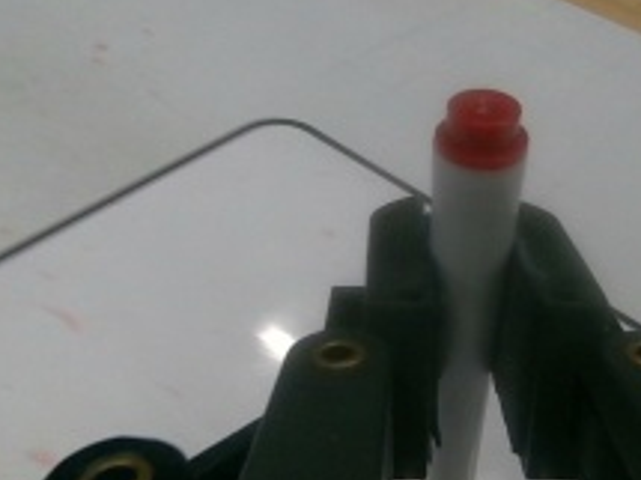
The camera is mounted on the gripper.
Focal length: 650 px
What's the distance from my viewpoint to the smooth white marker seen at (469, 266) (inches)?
3.4 inches
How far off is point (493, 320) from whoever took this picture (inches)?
3.6 inches
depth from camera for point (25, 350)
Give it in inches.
7.5 inches
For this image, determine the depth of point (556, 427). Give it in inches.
3.1 inches
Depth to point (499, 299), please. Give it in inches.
3.5 inches
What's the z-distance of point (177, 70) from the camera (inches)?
11.8 inches
